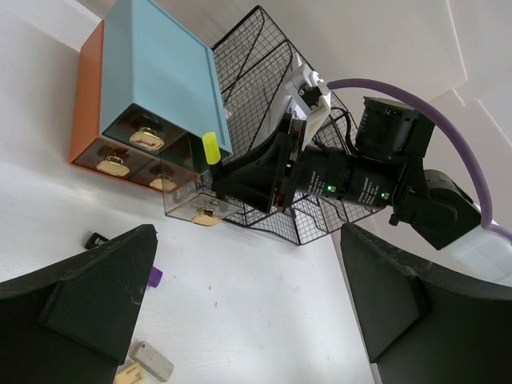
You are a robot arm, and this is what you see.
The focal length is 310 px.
To reach the purple-capped marker near [157, 274], the hand has to go left.
The TCP must translate sideways to align with the teal box near [161, 91], by 4.4 inches left.
In the pointing direction, the distance still to close between the jaws and the teal box near [161, 91] is 10.3 inches.
